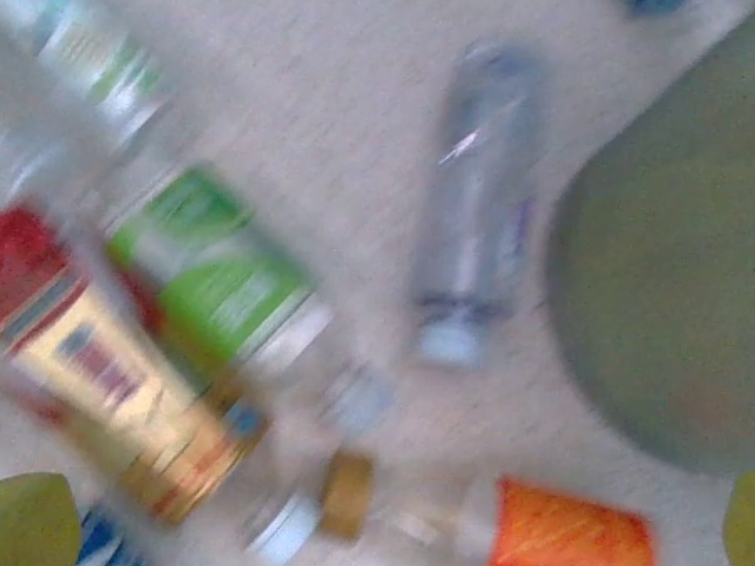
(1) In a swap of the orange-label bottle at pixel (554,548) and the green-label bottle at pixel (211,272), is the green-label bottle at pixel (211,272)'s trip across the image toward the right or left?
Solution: right
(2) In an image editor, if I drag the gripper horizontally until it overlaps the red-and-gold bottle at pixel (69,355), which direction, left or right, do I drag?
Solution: left
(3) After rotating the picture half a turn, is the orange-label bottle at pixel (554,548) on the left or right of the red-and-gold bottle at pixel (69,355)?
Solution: left
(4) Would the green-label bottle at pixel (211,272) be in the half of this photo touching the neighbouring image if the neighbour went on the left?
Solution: yes
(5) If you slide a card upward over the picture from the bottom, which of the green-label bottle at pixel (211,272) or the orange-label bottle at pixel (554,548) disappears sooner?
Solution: the orange-label bottle
